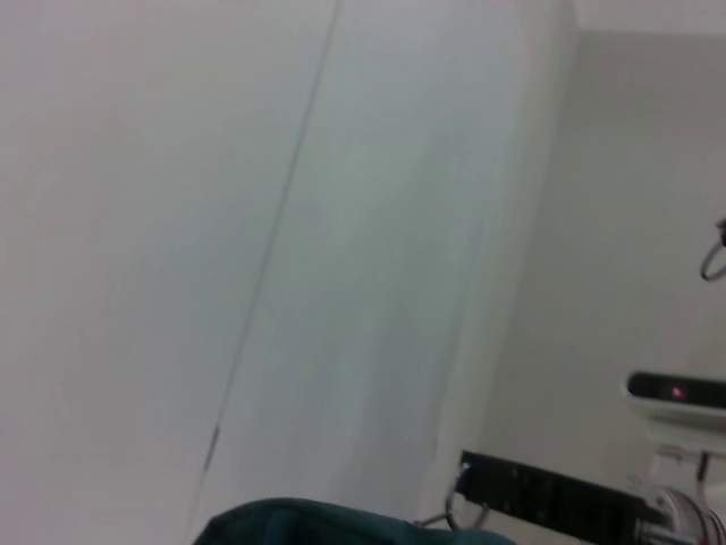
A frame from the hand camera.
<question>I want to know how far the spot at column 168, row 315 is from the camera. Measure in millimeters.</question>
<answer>581 mm.</answer>
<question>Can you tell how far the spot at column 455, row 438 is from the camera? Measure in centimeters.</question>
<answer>141.8 cm.</answer>
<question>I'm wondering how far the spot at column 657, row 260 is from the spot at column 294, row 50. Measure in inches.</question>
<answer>46.2 in.</answer>
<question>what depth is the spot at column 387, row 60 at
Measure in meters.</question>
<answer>0.841 m.</answer>
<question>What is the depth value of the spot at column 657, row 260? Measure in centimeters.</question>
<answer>156.5 cm.</answer>
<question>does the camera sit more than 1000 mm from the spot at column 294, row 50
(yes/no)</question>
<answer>No.</answer>
